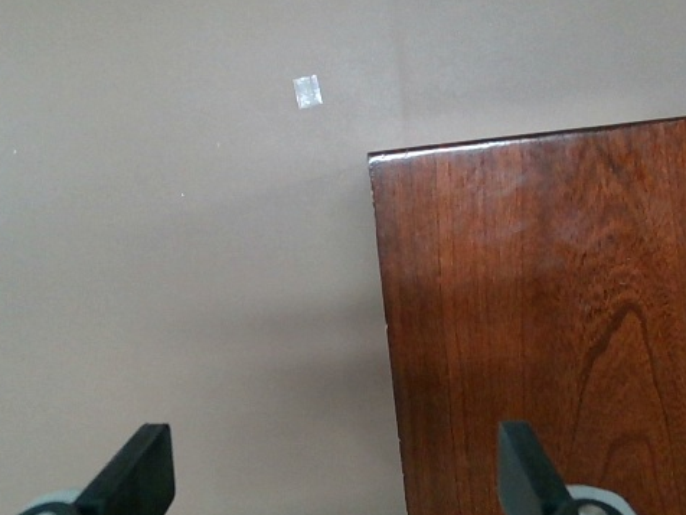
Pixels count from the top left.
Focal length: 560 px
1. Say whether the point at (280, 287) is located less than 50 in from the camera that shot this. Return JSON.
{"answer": true}
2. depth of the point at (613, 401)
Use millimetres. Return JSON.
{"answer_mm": 364}
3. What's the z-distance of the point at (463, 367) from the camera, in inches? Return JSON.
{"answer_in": 14.4}
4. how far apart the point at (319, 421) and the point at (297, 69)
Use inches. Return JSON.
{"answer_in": 14.3}
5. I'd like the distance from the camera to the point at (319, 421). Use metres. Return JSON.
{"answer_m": 0.599}
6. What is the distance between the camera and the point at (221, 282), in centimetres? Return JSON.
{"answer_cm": 58.4}
